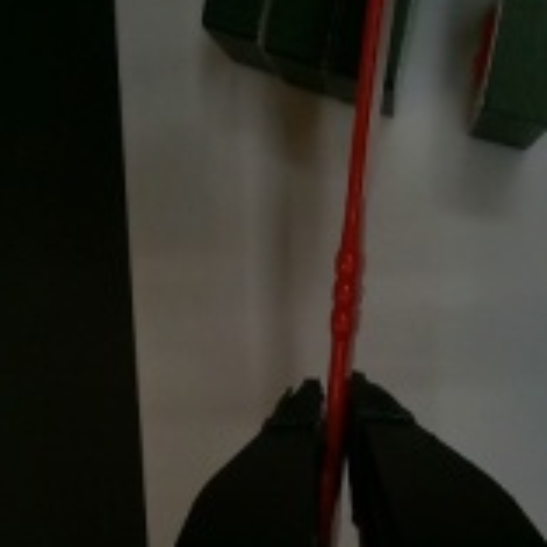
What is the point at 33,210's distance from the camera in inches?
9.58

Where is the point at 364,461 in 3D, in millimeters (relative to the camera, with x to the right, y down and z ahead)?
(16, 26, 97)

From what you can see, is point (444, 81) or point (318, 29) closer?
point (318, 29)

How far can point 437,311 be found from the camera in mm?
202

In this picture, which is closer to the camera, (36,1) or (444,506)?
(444,506)

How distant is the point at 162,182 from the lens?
8.95 inches

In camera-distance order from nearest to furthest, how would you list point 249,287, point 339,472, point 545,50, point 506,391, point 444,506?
1. point 444,506
2. point 339,472
3. point 545,50
4. point 506,391
5. point 249,287

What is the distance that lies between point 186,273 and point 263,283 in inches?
1.29

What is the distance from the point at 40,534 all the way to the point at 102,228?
112 mm

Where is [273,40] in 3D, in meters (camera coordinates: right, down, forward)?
(0.000, -0.055, 0.177)

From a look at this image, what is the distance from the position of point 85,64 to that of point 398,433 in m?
0.191

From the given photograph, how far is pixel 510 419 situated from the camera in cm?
19.7

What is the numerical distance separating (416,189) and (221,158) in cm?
7.6

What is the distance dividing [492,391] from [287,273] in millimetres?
84

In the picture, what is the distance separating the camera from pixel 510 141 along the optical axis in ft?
0.618

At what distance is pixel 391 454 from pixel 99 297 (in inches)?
6.82

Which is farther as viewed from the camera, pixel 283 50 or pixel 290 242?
pixel 290 242

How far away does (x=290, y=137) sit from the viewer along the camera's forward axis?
215mm

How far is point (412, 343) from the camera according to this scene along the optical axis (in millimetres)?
205

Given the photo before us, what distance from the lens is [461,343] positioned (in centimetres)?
20.1

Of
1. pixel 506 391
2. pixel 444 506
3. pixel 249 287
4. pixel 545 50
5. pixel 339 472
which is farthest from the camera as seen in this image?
pixel 249 287

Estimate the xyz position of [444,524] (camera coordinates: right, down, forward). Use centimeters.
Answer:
(2.4, 2.7, 7.5)

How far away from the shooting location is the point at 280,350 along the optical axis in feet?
0.712
